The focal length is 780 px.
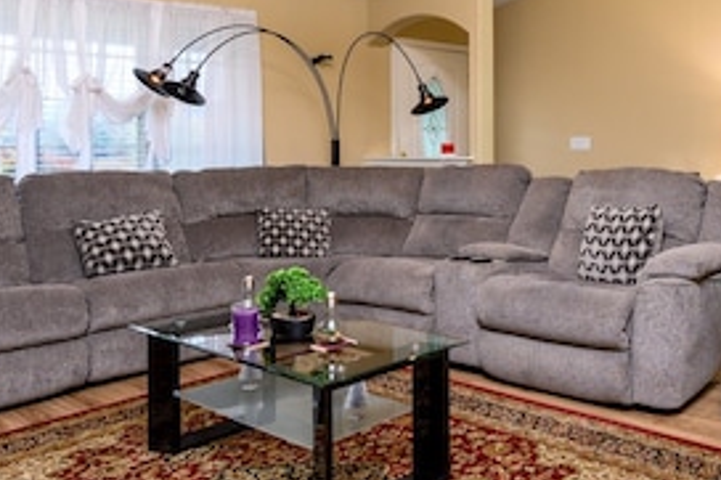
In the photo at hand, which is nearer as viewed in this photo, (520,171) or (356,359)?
(356,359)

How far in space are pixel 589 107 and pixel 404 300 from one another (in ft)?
9.32

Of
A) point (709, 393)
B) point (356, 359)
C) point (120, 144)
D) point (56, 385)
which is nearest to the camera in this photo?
point (356, 359)

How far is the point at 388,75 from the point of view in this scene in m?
6.52

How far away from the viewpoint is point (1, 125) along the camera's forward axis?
15.8ft

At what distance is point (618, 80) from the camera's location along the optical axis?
231 inches

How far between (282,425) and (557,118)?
4322 millimetres

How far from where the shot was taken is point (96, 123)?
518 cm

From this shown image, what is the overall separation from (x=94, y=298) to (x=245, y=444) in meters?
1.30

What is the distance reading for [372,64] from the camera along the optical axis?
21.0 feet

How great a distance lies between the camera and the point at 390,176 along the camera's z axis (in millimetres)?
5201

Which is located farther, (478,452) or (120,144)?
(120,144)

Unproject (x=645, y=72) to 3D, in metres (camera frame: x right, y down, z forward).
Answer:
(2.20, -1.28, 5.70)

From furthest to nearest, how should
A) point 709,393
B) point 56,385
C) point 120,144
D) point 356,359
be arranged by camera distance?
point 120,144
point 56,385
point 709,393
point 356,359

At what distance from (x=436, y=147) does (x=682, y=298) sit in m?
4.14

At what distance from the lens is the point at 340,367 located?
2.52 metres

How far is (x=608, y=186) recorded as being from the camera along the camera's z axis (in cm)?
380

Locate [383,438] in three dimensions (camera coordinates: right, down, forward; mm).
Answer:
(115, 734, 3152)

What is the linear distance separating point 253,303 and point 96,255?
5.30 ft

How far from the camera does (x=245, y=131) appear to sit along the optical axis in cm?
569

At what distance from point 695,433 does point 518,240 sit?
1.62 metres

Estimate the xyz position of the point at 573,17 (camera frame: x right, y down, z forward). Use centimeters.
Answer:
(174, -183, 612)
